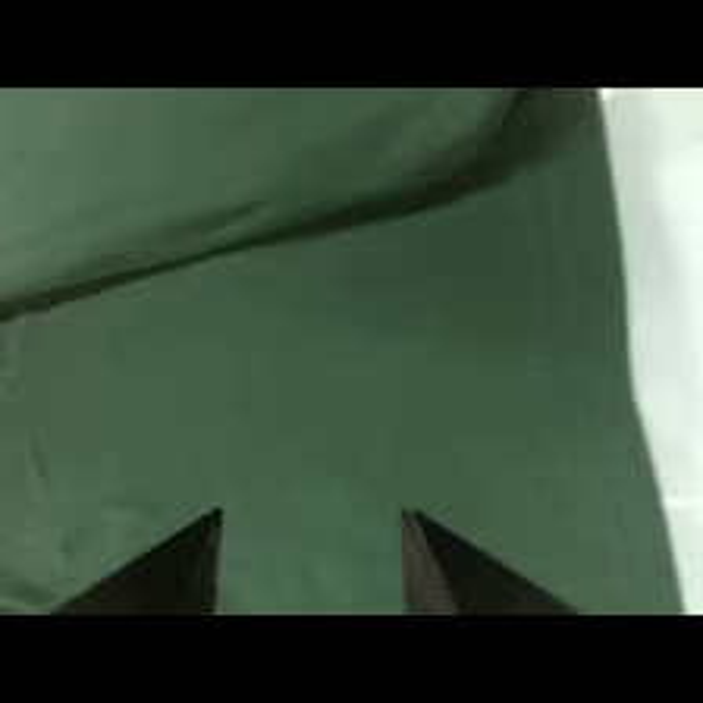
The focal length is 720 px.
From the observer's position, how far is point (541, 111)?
20.0 cm

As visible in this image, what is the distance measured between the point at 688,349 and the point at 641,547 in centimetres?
6.4

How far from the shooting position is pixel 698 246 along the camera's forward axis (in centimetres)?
18.7

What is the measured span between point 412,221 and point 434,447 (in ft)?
0.26

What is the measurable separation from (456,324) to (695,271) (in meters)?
0.07

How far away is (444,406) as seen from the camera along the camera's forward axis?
0.25 metres

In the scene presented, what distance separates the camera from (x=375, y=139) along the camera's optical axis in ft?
0.74

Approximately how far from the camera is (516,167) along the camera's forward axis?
0.684 ft

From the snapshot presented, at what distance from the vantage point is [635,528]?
219mm

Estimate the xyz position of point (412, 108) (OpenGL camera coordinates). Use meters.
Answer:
(0.032, 0.085, -0.216)

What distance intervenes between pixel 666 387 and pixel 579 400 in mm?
25

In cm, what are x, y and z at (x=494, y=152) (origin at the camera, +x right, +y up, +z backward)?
(5.5, 7.0, -21.1)

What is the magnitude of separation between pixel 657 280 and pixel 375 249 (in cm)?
8.9

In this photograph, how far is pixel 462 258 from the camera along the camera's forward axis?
0.746 feet

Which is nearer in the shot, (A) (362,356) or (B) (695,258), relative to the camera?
(B) (695,258)

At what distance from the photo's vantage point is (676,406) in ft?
0.66

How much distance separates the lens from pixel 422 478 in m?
0.26

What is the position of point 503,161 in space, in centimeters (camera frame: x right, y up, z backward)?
(5.8, 6.7, -21.0)

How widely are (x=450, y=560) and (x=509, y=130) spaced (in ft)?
0.41
